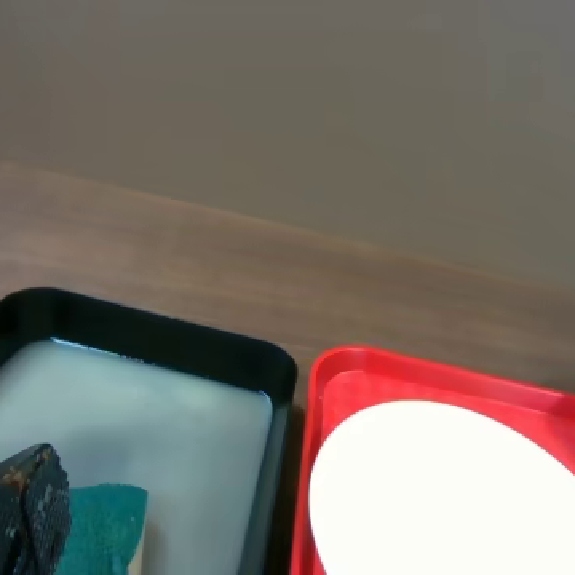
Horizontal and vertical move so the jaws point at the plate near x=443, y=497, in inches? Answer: right 2.8in, down 7.1in
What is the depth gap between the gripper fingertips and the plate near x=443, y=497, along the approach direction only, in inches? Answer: about 6.2in
